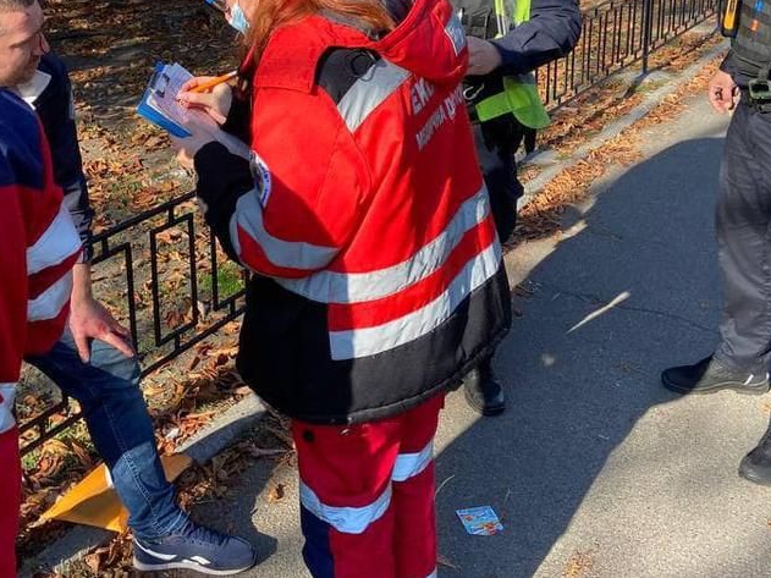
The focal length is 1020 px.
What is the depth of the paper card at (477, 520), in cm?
325.2
